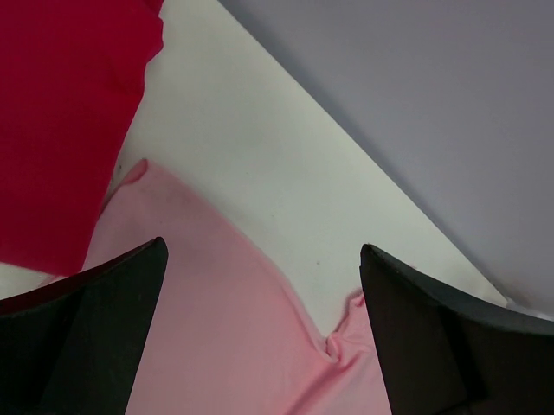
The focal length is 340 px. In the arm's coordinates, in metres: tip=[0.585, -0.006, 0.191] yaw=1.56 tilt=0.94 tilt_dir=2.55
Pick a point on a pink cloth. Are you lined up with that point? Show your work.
Pink cloth: pixel (235, 346)
Where the gripper would land if it went straight down: (150, 208)
Offset right in the picture ~ 0.083 m
Offset up in the picture ~ -0.153 m
Picture right, in the arm's axes = (cos(yaw), sin(yaw)) = (cos(1.56), sin(1.56)) = (0.011, 1.000)
Picture up, in the arm's axes = (-sin(yaw), cos(yaw)) = (-1.000, 0.011)
Move = offset right * picture right + offset up * picture up = 0.083 * (0.011, 1.000) + (-0.153) * (-1.000, 0.011) = (0.154, 0.081) m
New position = tip + move = (0.585, -0.006) + (0.154, 0.081) = (0.739, 0.075) m
Distance to move = sqrt(0.154**2 + 0.081**2) = 0.174 m
Lined up (within 0.02 m)? 0.174 >= 0.02, so no
